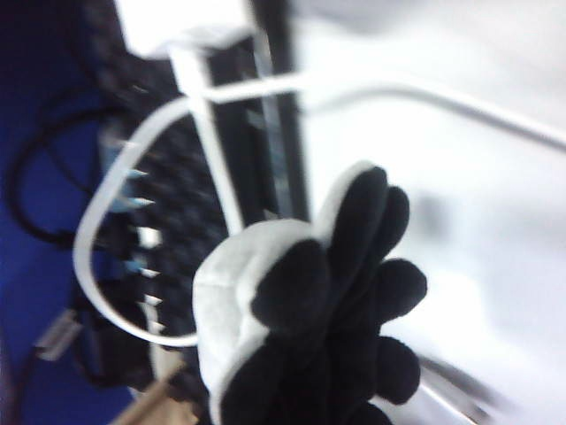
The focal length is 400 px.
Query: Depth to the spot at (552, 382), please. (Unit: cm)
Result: Its depth is about 12.4 centimetres.
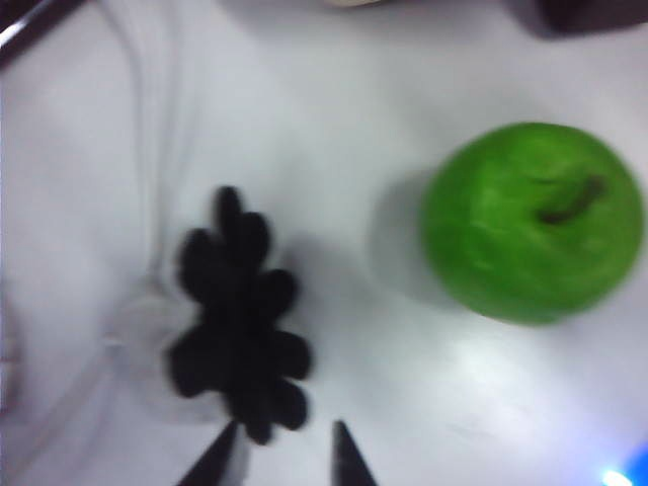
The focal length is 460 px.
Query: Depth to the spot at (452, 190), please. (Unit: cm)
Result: Its depth is about 17.3 centimetres.
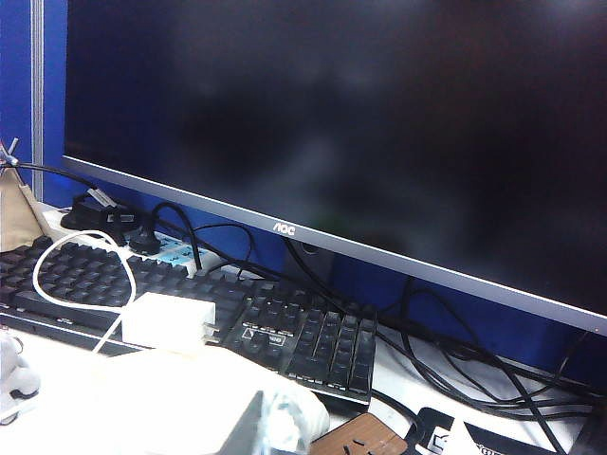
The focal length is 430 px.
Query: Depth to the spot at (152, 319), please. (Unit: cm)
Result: Its depth is about 37.7 centimetres.
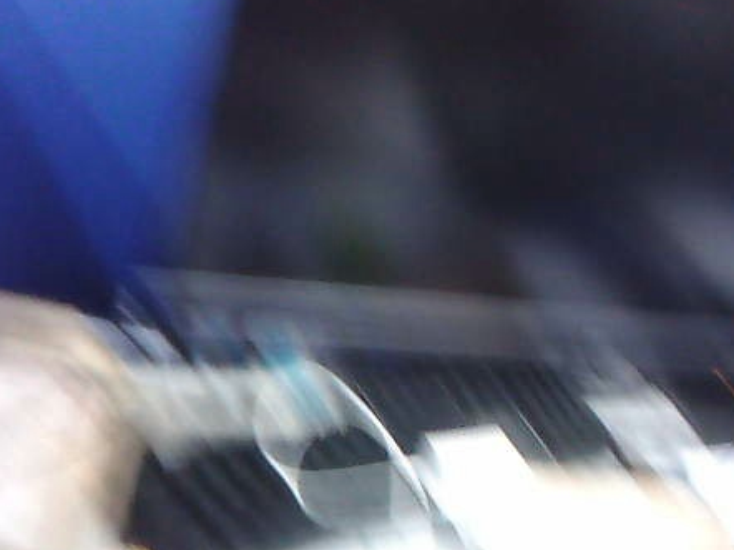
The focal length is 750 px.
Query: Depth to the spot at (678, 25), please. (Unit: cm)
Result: Its depth is about 50.1 centimetres.
